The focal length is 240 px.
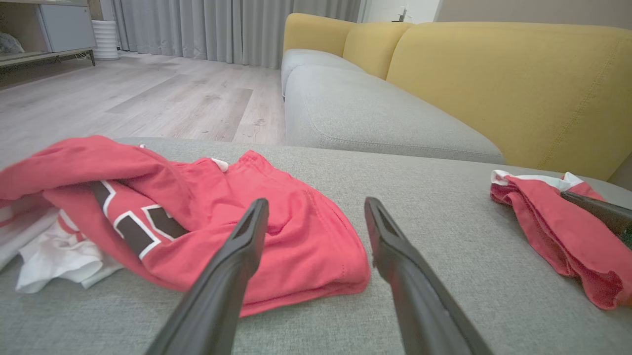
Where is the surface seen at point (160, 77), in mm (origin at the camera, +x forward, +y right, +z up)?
(2072, -1380, 980)

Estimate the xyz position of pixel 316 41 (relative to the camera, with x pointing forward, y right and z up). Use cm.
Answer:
(245.3, -1.1, 152.0)

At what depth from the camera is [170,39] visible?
9.700ft

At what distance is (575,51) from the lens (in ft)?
1.77

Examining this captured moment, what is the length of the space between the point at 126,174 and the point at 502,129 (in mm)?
889

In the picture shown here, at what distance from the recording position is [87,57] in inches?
89.48

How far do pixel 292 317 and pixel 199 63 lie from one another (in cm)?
344.1

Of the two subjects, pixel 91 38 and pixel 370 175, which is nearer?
pixel 370 175

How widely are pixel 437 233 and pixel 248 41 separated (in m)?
3.64

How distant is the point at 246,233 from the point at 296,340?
90 millimetres

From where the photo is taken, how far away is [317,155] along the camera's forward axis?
355 millimetres

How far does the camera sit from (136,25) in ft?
9.25

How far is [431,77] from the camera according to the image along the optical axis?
1063mm

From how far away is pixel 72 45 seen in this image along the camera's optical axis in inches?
71.22

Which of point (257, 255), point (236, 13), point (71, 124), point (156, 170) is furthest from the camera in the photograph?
point (236, 13)

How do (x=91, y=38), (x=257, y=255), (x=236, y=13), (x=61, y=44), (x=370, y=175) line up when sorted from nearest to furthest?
(x=257, y=255) < (x=370, y=175) < (x=61, y=44) < (x=91, y=38) < (x=236, y=13)

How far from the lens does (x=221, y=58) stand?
3.17 m

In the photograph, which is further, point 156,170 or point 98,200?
point 156,170

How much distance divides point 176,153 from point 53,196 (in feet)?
0.62

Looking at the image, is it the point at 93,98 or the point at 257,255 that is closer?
the point at 257,255

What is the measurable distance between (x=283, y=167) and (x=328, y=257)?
0.16 metres

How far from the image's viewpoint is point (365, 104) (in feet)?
2.27

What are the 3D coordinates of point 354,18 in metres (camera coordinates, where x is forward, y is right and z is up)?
(3.128, 0.493, 2.251)
